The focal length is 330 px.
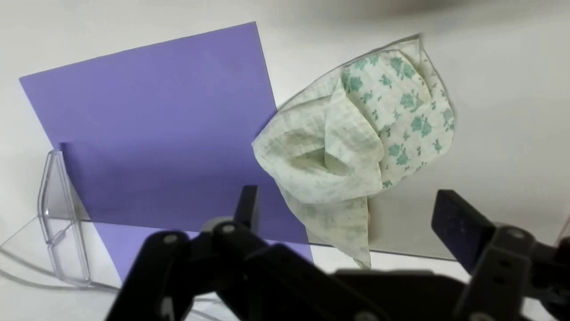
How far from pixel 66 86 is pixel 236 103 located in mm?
180

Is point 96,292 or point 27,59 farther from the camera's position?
point 96,292

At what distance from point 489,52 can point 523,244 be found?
11.27 inches

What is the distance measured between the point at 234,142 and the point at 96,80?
156mm

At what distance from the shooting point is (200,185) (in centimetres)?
39.0

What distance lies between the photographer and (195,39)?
0.328 m

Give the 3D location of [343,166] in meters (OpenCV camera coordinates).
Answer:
(0.054, 0.005, 0.313)

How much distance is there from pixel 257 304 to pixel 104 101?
33.4 centimetres

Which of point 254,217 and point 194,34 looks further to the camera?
point 194,34

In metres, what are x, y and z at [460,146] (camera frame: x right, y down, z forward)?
(0.195, -0.017, 0.367)

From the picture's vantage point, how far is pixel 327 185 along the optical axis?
12.38 inches

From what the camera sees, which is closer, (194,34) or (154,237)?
(154,237)

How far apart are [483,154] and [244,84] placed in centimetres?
27.8

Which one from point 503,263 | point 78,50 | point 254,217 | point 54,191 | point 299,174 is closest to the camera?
point 503,263

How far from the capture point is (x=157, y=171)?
384 millimetres

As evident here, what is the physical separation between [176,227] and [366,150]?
25.6 centimetres

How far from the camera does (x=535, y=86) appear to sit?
341 mm

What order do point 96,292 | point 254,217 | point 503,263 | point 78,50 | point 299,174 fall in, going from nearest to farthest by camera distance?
point 503,263, point 254,217, point 299,174, point 78,50, point 96,292

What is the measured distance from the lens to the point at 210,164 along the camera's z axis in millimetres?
379

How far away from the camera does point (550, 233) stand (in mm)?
410

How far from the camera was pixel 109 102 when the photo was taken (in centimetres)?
35.4

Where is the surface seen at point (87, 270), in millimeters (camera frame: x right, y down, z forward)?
(-268, 146, 440)

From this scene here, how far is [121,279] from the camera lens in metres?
0.444
